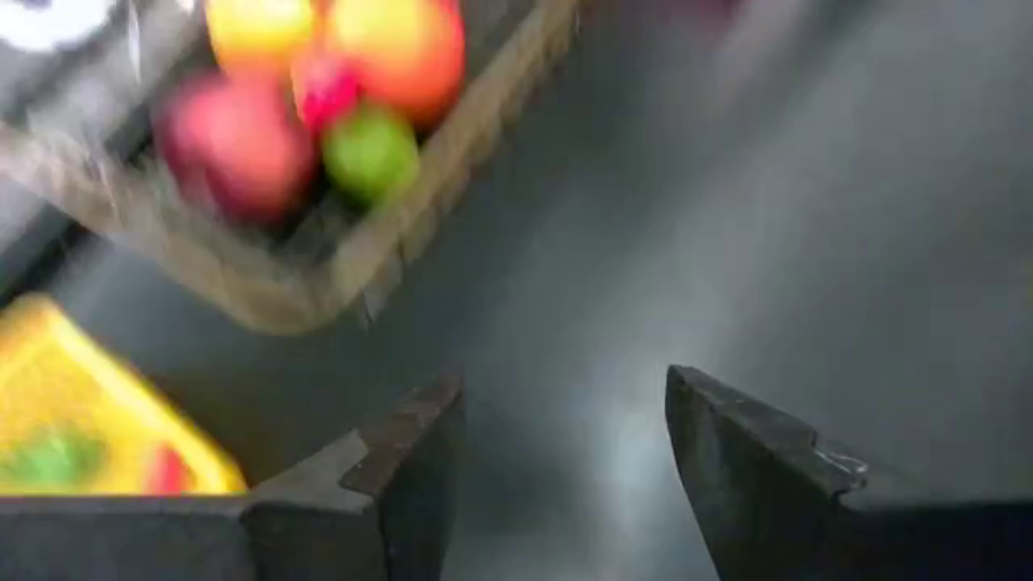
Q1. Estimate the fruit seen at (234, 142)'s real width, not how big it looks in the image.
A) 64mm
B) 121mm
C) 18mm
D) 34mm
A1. A

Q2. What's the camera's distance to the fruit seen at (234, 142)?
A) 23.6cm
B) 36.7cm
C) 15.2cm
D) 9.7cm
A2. A

